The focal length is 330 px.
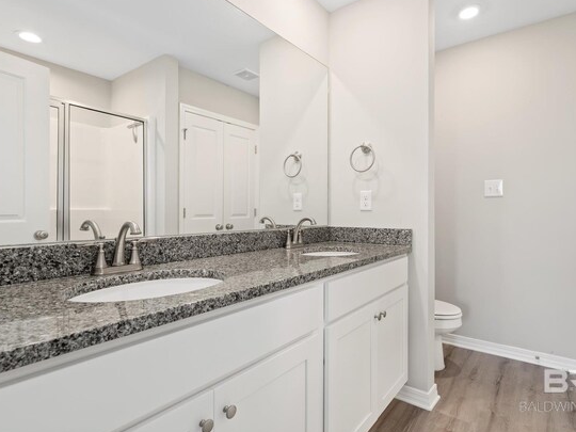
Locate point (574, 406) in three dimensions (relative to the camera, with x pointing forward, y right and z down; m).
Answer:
(1.66, 1.54, 1.02)

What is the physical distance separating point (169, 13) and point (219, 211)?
824 mm

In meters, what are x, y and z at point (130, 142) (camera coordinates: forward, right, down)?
(1.18, -0.55, -0.26)

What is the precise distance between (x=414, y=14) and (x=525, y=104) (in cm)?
111

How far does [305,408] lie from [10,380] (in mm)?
810

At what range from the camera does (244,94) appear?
1.60 metres

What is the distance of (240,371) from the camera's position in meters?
0.84

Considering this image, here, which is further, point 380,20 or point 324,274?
point 380,20

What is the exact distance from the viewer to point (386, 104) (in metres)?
1.86

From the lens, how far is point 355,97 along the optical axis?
2.00 metres

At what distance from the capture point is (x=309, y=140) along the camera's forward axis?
2.05 meters

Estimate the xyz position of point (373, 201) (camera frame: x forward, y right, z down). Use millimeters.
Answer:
(1926, 520, -90)

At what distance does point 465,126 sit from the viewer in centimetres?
243

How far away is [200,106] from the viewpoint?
4.64 ft

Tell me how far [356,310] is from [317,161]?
42.3 inches

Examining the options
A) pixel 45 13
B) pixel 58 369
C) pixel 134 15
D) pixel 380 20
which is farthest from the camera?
pixel 380 20

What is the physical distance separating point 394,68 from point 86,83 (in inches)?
59.8

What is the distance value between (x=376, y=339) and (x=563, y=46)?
2.30 meters

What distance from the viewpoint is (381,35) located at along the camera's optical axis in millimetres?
1882

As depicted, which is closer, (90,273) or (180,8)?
(90,273)

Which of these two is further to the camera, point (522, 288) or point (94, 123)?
point (522, 288)

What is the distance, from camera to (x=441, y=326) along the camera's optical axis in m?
1.99

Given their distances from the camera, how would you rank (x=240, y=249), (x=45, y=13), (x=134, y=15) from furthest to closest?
(x=240, y=249), (x=134, y=15), (x=45, y=13)
